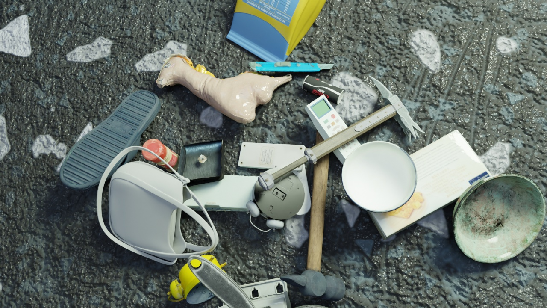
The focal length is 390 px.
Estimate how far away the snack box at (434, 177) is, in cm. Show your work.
Edges: (369, 214), (475, 152)
Physical size ≈ 21.8 cm
Apparent size = √((475 - 369)² + (214 - 152)²) = 123 px
Distance from the camera = focal length × physical size / apparent size = 390 × 21.8 / 123 = 69.1 cm
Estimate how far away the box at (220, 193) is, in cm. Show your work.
Edges: (189, 187), (254, 188)
Physical size ≈ 12.8 cm
Apparent size = √((254 - 189)² + (188 - 187)²) = 65 px
Distance from the camera = focal length × physical size / apparent size = 390 × 12.8 / 65 = 76.8 cm
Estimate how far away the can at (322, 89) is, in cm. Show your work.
Edges: (303, 81), (340, 97)
Physical size ≈ 8.2 cm
Apparent size = √((340 - 303)² + (97 - 81)²) = 40 px
Distance from the camera = focal length × physical size / apparent size = 390 × 8.2 / 40 = 79.9 cm
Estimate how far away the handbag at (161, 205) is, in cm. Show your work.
Edges: (107, 165), (212, 250)
Physical size ≈ 24.7 cm
Apparent size = √((212 - 107)² + (250 - 165)²) = 135 px
Distance from the camera = focal length × physical size / apparent size = 390 × 24.7 / 135 = 71.4 cm
